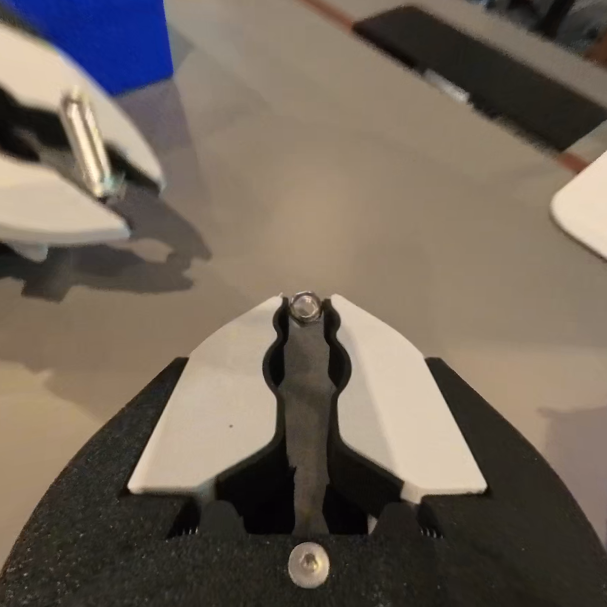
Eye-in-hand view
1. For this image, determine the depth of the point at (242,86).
Close to 310 mm.
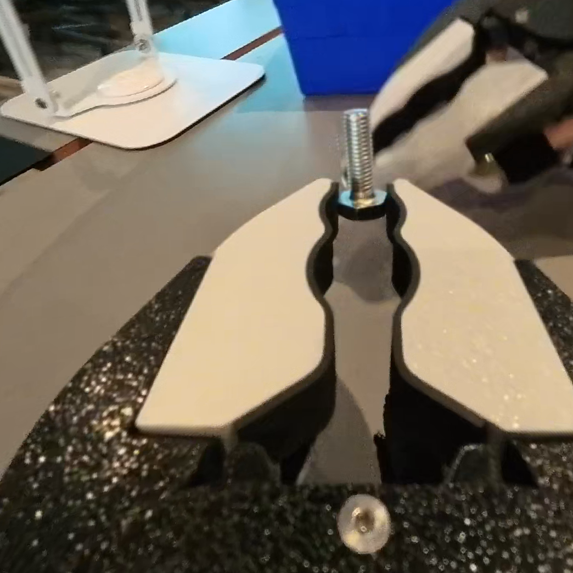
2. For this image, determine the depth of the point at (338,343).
Close to 204 mm.
